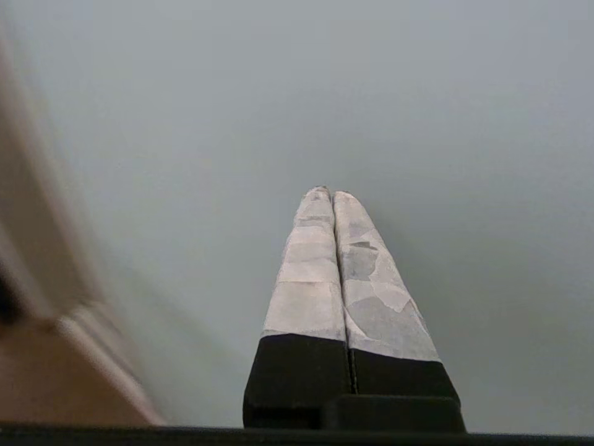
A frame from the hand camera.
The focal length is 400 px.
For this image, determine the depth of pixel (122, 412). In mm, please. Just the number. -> 934
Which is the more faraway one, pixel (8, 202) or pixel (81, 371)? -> pixel (81, 371)
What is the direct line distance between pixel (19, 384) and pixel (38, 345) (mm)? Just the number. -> 101
